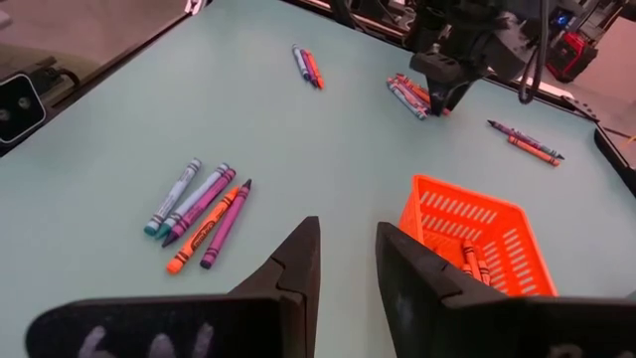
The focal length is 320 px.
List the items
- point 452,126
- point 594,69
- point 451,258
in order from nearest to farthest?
point 451,258 → point 452,126 → point 594,69

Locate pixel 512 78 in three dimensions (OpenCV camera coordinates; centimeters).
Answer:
(22.8, -12.4, 38.5)

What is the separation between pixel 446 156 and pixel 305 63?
235mm

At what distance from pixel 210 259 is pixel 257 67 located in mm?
286

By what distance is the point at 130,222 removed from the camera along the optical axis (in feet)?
0.802

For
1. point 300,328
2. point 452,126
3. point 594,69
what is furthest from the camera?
point 594,69

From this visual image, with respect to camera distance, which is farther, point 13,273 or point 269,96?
point 269,96

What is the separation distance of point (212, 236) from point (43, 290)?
10.7 centimetres

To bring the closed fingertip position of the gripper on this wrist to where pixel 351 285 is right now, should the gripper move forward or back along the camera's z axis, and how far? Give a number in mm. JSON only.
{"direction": "forward", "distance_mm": 152}

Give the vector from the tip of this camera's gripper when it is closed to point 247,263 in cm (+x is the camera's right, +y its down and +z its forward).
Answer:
(-6.9, 4.5, 14.1)

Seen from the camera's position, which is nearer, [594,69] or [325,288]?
[325,288]

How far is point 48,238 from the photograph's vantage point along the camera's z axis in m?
0.221

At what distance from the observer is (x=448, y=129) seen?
463 mm

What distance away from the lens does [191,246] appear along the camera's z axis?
0.783 ft

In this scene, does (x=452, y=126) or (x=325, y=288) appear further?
(x=452, y=126)

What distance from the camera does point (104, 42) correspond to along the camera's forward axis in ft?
5.731

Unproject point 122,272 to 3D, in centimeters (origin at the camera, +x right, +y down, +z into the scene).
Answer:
(-13.8, 6.3, 22.0)

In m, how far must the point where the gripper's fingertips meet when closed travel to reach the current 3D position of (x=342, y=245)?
0.180

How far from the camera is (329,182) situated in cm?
33.0

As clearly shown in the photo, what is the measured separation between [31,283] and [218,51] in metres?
0.333

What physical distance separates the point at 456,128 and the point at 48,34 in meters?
2.142

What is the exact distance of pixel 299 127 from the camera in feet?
1.227

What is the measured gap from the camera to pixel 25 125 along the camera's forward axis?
0.840 ft

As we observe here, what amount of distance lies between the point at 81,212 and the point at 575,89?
168.25 inches

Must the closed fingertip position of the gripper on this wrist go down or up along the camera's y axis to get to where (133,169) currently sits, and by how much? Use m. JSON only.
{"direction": "up", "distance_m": 0.028}

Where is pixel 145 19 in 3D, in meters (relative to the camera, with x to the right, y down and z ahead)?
(-1.108, -1.006, 1.988)

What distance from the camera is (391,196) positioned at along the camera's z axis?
1.123 feet
